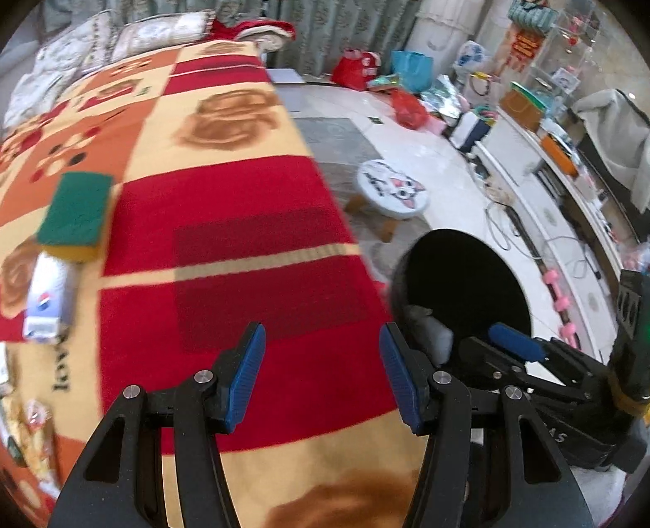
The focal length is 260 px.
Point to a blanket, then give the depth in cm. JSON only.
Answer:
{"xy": [242, 203], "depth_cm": 22.8}

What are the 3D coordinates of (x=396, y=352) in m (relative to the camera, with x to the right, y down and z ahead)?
(0.028, 0.035, 0.094)

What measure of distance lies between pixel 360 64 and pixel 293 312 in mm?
2062

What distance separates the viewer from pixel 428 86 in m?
1.563

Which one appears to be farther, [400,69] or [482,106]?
[400,69]

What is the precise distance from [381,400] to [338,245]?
0.133 meters

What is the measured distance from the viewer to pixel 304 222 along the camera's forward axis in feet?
0.757

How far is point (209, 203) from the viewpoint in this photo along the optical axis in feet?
0.723

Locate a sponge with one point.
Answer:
(75, 215)

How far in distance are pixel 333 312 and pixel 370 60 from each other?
6.947 feet

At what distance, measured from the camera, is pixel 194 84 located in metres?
0.362

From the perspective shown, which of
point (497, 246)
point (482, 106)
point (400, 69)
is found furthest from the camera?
point (400, 69)

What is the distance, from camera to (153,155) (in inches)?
9.51

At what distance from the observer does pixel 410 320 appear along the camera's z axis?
216 millimetres

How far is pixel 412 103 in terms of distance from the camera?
138.9cm

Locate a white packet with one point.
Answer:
(47, 302)

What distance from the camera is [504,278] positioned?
0.291 metres

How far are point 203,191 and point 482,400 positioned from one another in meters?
0.264

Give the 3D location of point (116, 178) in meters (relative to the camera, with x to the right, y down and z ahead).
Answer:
(-0.242, -0.101, 0.213)

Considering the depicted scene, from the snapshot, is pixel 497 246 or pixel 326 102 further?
pixel 326 102
